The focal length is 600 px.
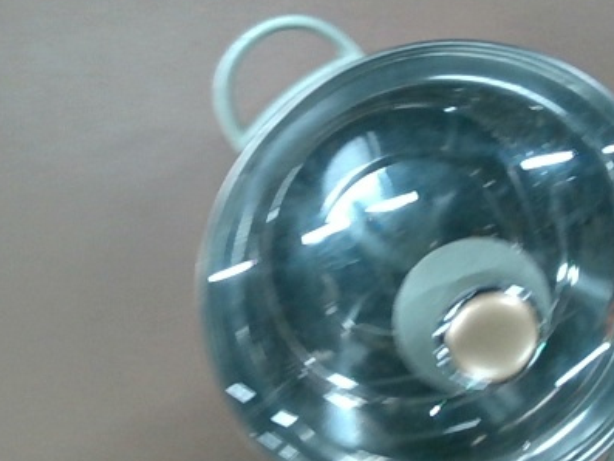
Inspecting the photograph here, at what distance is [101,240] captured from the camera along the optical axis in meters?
0.413

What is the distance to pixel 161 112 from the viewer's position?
0.400 meters

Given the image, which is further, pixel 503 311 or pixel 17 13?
pixel 17 13

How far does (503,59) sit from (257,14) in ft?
0.618

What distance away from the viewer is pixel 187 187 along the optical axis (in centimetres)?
40.8

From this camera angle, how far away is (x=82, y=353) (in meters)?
0.425

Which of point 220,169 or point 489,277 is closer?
point 489,277

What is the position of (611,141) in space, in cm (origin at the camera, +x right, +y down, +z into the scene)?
(14.0, -4.1, 26.1)

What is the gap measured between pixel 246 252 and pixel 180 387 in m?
0.183

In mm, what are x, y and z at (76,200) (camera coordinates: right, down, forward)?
(-147, -19, 408)

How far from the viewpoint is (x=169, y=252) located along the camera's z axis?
415 mm

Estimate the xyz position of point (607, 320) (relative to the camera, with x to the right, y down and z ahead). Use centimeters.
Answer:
(14.9, 4.5, 28.1)

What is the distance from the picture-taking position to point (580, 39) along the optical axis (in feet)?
1.290

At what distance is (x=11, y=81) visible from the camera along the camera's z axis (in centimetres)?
39.6

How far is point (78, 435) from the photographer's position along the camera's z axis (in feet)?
1.426

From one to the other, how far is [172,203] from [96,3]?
0.128m

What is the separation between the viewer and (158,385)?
430 mm

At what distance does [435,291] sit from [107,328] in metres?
0.268

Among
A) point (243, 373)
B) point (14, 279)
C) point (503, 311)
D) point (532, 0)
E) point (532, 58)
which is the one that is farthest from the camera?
point (14, 279)

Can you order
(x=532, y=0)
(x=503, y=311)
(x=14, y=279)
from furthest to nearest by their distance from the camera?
(x=14, y=279), (x=532, y=0), (x=503, y=311)

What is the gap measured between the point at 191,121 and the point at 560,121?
0.768 ft

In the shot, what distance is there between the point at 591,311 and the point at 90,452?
35.1 centimetres

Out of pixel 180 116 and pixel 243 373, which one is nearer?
pixel 243 373
